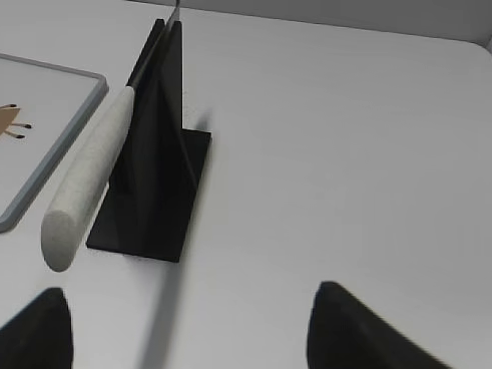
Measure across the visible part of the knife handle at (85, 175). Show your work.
Actual size ≈ 2.1 cm
Endpoints: (69, 167), (105, 185)
Size in the image = √((105 − 69)² + (185 − 167)²) = 40 px
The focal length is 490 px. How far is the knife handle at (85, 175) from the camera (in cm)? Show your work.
Depth = focal length × actual size ÷ size in the image = 490 × 2.1 ÷ 40 = 25.7 cm
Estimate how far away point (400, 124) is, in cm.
50.7
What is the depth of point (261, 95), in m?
0.535
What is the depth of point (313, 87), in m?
0.545
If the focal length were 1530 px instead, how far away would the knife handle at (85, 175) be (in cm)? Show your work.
Depth = focal length × actual size ÷ size in the image = 1530 × 2.1 ÷ 40 = 80.3 cm
